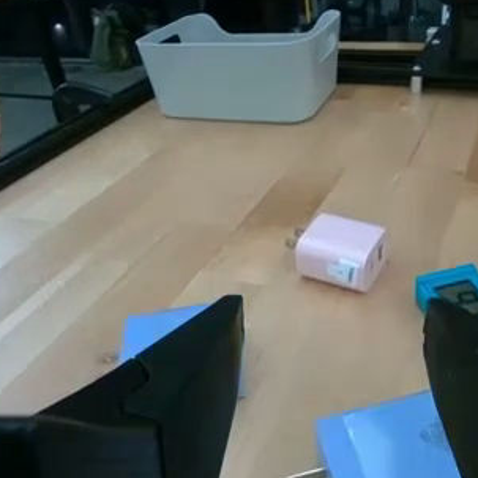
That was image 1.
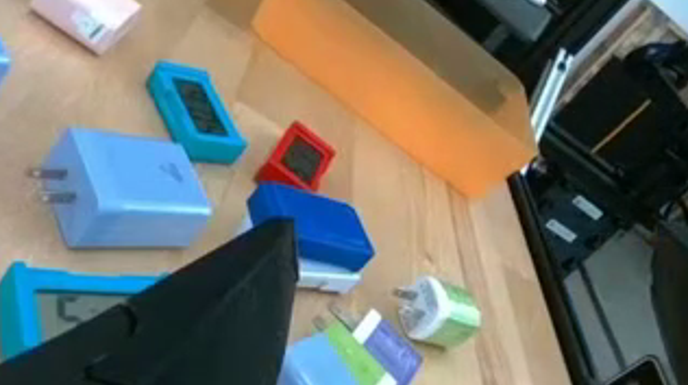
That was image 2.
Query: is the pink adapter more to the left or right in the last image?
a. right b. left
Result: b.
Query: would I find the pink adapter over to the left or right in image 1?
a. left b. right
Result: b.
